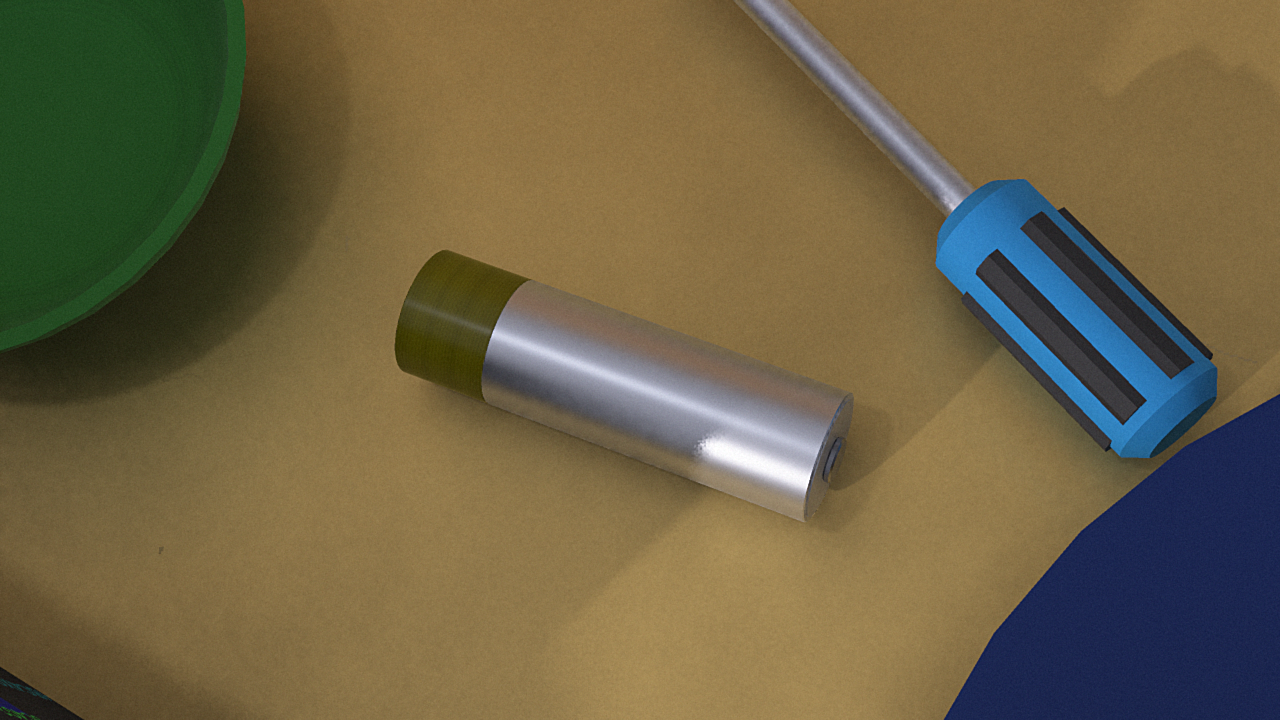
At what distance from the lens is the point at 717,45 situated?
0.326 metres

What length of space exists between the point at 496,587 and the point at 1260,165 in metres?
0.139

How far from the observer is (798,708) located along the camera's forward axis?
289 millimetres

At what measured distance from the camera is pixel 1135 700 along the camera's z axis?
0.875 ft

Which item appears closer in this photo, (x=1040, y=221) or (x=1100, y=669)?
(x=1100, y=669)

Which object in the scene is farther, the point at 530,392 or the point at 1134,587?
the point at 530,392

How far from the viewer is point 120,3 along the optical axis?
0.340 meters

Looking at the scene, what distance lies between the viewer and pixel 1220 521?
268mm

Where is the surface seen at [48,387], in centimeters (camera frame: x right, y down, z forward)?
(-10.1, 0.5, 32.6)

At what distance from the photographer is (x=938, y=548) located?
29.3cm

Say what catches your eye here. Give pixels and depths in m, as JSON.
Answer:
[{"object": "battery", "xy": [625, 383], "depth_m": 0.288}]

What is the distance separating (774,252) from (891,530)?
0.165 ft

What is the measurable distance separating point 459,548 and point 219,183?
0.264 feet

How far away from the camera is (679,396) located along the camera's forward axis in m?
0.285

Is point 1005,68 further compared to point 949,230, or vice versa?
point 1005,68

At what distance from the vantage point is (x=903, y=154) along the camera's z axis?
30.1 cm

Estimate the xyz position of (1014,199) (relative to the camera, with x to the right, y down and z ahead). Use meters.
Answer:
(0.057, -0.024, 0.289)

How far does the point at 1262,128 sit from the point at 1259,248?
0.82 inches
